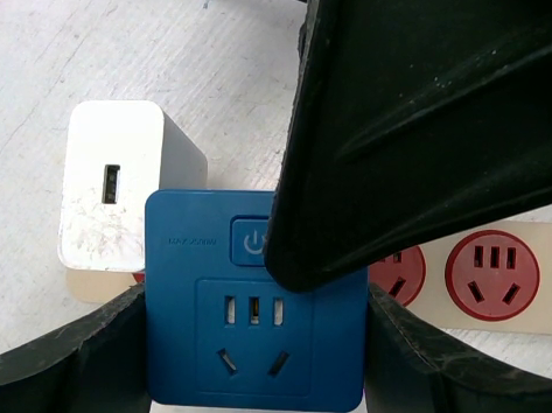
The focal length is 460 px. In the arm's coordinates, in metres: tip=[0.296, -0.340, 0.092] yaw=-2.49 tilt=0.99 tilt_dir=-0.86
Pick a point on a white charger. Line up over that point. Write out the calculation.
White charger: pixel (126, 151)
Where the gripper would land: (260, 291)
Gap right in the picture ≈ -0.041 m
Gap up in the picture ≈ 0.043 m
Picture right, in the arm's axes = (cos(yaw), sin(yaw)) = (cos(-2.49), sin(-2.49)) = (-0.795, -0.606)
Picture up, in the arm's axes = (-sin(yaw), cos(yaw)) = (0.606, -0.795)
Move = gap right × picture right + gap up × picture up = -0.041 × (-0.795, -0.606) + 0.043 × (0.606, -0.795) = (0.059, -0.009) m
Goal = tip + move = (0.296, -0.340) + (0.059, -0.009) = (0.355, -0.349) m
Distance to move = √(0.059² + (-0.009)²) = 0.060 m
Lined up already (within 0.02 m)? 0.060 ≥ 0.02, so no
